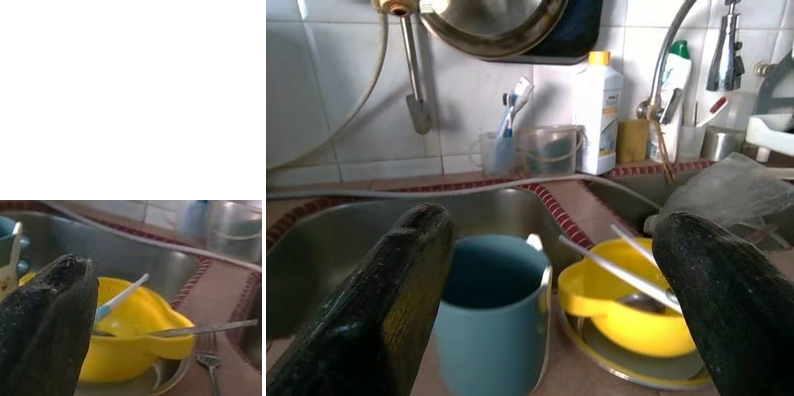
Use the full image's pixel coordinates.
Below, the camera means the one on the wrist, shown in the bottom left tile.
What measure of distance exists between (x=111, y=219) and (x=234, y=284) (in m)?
0.316

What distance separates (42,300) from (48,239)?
29.07 inches

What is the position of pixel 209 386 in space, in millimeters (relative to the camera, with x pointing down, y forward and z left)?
(76, 344, -68)

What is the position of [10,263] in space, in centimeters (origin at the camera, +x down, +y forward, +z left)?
(-2.9, 33.8, 9.7)

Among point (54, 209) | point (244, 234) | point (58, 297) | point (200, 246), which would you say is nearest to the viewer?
point (58, 297)

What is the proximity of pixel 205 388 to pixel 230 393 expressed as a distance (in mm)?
22

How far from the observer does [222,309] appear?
0.487 m

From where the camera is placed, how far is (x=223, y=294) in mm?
527

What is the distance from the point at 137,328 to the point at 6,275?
0.117 m

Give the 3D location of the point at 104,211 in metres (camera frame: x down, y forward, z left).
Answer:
(-0.180, 0.819, 0.053)

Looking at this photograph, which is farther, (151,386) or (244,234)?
(244,234)

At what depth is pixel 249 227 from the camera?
1.996 ft

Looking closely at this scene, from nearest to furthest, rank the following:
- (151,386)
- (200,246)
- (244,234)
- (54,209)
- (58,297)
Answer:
(58,297)
(151,386)
(244,234)
(200,246)
(54,209)

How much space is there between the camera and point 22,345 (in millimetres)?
66

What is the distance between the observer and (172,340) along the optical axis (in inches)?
11.07

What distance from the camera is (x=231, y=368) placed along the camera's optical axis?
372 mm

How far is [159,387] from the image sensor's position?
11.31 inches

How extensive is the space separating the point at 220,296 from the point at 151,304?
0.194m

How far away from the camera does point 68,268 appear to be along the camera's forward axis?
0.297 feet

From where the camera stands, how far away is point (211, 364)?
369mm

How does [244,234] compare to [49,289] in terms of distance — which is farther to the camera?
[244,234]

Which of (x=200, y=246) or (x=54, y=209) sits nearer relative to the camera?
(x=200, y=246)
